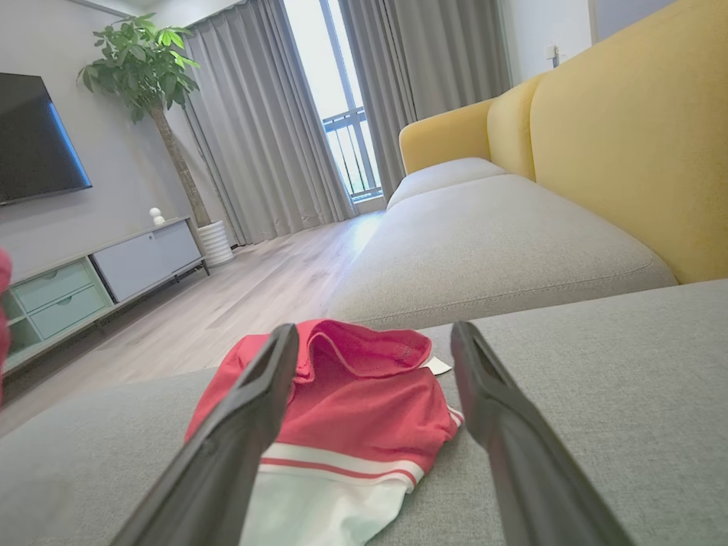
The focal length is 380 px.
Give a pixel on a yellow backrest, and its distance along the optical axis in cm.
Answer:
[682,135], 50.3 cm

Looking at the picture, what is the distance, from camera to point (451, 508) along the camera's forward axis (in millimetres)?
200

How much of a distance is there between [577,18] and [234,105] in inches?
119.49

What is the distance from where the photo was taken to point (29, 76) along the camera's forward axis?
2284 mm

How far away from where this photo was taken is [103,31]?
276.8cm

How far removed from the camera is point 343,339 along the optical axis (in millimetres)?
258

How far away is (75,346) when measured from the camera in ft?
7.208

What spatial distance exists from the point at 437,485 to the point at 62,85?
3.461m

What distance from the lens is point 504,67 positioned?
3.202m

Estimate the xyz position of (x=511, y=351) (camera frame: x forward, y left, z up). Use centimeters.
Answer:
(33.2, -13.3, -7.1)

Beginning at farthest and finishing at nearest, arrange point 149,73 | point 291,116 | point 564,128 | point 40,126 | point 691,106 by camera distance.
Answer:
point 291,116 > point 149,73 > point 40,126 > point 564,128 > point 691,106

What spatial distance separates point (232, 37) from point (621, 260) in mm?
3941

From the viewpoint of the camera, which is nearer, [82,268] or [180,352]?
[180,352]

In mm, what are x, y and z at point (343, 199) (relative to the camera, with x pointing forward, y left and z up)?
(3791, 198, 724)

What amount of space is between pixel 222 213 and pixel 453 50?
2.659 m

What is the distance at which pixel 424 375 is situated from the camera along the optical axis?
0.863 ft

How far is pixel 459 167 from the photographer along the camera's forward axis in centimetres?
206.8

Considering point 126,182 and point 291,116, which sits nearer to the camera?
point 126,182
